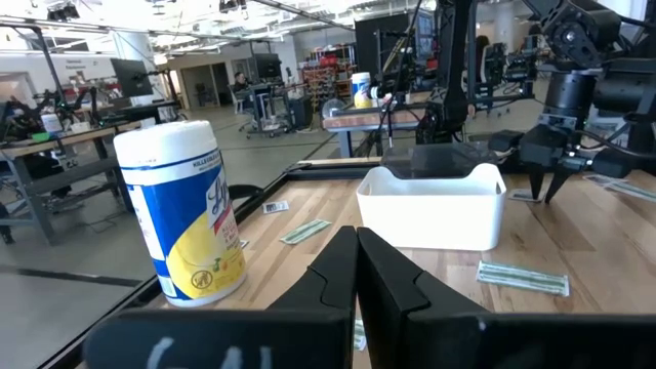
Is the target, the green-and-white strip packet seen at (495, 273), left or right of where the fingers are?

right

If we only count the gripper's forward direction, how far is the green-and-white strip packet seen at (495, 273) from the fingertips?

Approximately 230 millimetres.

vertical offset of the green-and-white strip packet seen at (495, 273) from the tool axis in the gripper frame?

Roughly 169 millimetres down.

